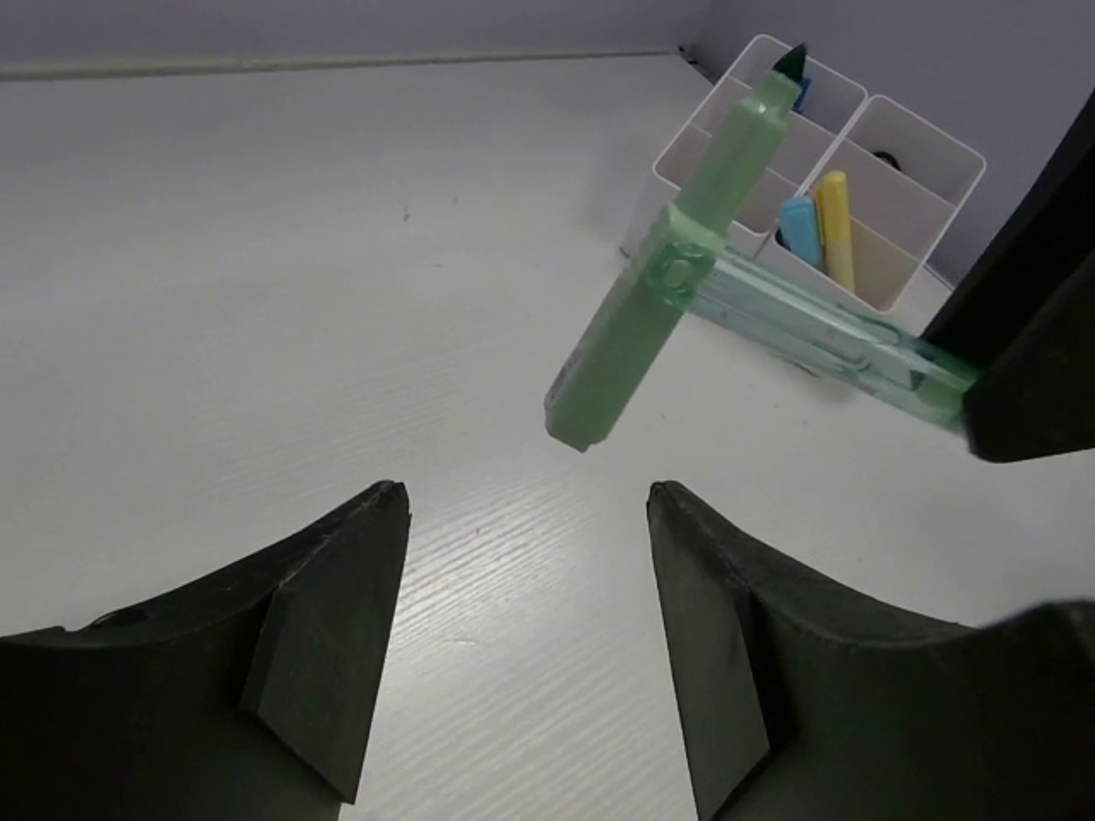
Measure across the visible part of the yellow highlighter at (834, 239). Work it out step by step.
Actual size ≈ 7.3 cm
Edges: (829, 171), (838, 282)
Apparent size = √((838 - 829)² + (282 - 171)²) = 111 px
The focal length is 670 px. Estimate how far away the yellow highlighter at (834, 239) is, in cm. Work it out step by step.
Distance = focal length × actual size / apparent size = 670 × 7.3 / 111 = 44.1 cm
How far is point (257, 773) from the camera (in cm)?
7.7
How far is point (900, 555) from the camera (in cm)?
40.5
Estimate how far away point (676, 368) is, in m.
0.449
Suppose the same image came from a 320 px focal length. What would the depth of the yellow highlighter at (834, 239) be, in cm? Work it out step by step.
Distance = focal length × actual size / apparent size = 320 × 7.3 / 111 = 21.0 cm
